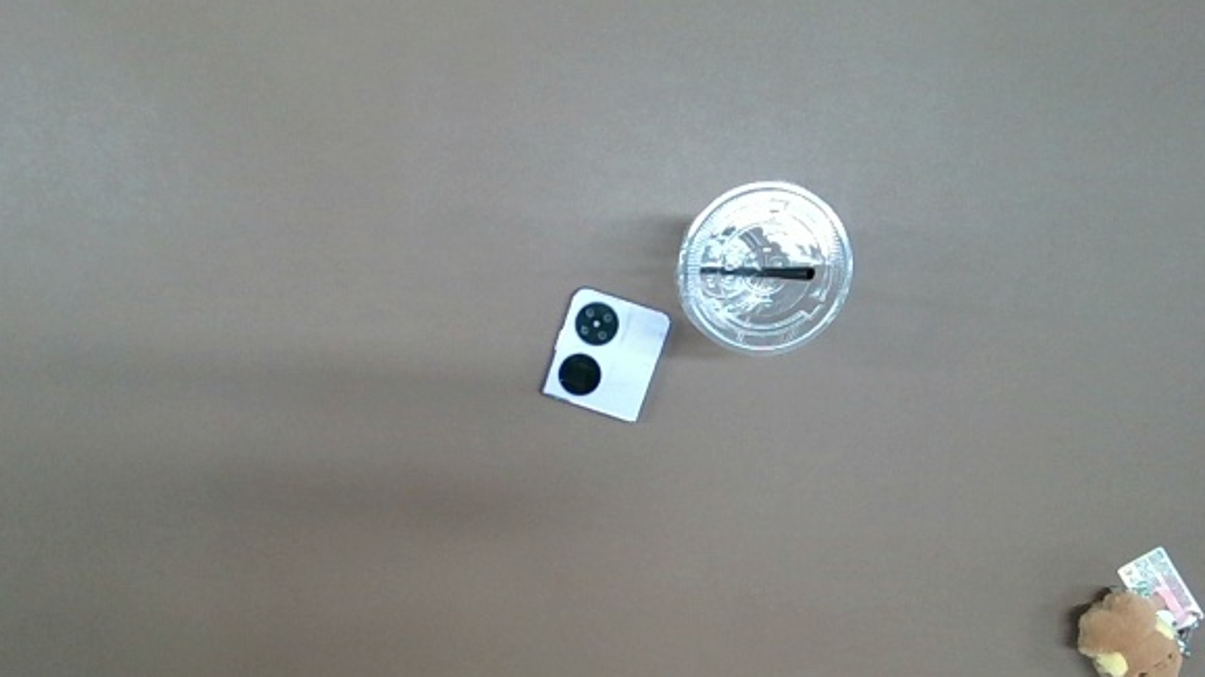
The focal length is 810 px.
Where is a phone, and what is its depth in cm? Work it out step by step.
Location: (609, 340)
Edges: (588, 407), (624, 300)
Apparent size = √((624 − 588)² + (407 − 300)²) = 113 px
Physical size ≈ 8.3 cm
Depth = focal length × physical size / apparent size = 810 × 8.3 / 113 = 59.5 cm
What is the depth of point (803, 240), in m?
0.452
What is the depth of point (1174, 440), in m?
0.594
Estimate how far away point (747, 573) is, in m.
0.635
